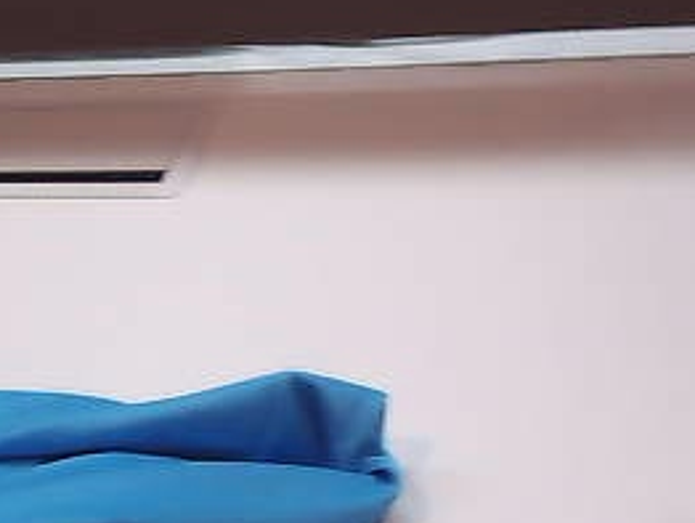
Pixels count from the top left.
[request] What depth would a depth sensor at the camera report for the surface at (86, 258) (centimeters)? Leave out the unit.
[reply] 61.7
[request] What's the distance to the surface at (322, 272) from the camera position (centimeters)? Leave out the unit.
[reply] 59.1
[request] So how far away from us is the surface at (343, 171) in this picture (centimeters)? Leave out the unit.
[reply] 67.4
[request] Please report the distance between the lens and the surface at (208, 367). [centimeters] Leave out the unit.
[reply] 53.2
